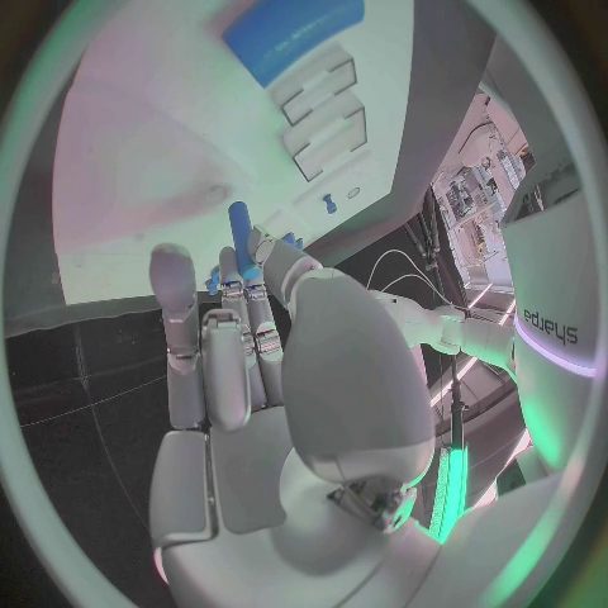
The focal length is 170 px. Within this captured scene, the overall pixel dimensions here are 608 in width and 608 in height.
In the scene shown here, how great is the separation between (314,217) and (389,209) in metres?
0.269

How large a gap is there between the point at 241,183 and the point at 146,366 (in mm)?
785

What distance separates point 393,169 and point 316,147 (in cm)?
18.3

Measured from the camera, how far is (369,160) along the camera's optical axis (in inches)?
7.06

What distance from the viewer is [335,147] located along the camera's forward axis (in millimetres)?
124

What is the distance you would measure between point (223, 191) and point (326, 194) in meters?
0.136

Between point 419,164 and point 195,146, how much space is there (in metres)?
0.346

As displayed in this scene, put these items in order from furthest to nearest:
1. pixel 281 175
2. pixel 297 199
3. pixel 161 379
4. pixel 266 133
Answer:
1. pixel 161 379
2. pixel 297 199
3. pixel 281 175
4. pixel 266 133

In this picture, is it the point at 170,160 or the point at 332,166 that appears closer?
the point at 170,160

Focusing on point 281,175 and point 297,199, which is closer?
point 281,175

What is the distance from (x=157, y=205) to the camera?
108 mm

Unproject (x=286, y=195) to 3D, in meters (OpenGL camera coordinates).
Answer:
(-0.013, 0.102, -0.188)

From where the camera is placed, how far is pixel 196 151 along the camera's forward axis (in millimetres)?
92

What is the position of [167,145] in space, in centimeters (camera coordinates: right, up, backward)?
(-8.5, 8.3, -7.5)

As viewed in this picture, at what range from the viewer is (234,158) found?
115 mm

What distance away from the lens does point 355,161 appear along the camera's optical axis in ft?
0.567

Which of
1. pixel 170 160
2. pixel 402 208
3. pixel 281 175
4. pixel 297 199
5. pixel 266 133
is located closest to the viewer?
pixel 170 160

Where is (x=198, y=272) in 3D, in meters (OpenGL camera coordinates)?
(-0.158, 0.040, -0.247)

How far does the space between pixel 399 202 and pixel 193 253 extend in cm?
46.1

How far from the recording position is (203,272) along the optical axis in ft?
0.838

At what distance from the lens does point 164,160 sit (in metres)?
0.082

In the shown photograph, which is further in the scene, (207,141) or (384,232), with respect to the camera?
(384,232)

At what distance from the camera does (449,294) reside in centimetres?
111.5
